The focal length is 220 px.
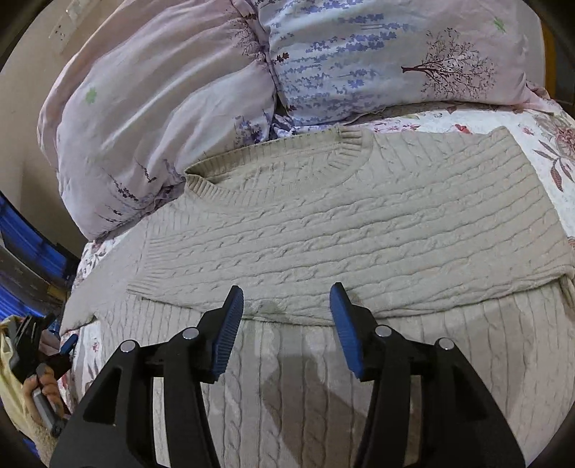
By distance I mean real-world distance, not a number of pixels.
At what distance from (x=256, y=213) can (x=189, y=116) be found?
0.462 feet

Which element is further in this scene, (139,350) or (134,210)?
(134,210)

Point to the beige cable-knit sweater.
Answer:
(359,223)

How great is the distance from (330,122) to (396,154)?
0.099 metres

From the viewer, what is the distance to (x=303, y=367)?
0.372ft

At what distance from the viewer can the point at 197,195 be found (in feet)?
0.837

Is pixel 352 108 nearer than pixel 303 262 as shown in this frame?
No

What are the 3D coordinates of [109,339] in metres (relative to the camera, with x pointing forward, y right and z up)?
(0.186, -0.220, -0.130)

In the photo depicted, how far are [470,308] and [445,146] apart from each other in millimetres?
145

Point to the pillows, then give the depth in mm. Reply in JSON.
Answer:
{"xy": [215, 72], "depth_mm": 193}

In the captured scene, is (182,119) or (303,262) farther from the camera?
(182,119)

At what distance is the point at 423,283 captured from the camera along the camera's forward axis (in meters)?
0.112

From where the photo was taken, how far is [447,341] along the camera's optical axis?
0.063 m

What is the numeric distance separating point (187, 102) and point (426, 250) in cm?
27.1

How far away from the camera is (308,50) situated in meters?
0.176

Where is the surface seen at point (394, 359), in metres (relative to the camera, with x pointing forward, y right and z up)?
(0.061, 0.037, -0.043)

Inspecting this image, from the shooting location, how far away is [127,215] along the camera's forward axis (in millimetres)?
315

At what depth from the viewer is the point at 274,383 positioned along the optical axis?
11.3 centimetres

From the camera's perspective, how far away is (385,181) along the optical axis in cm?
16.4
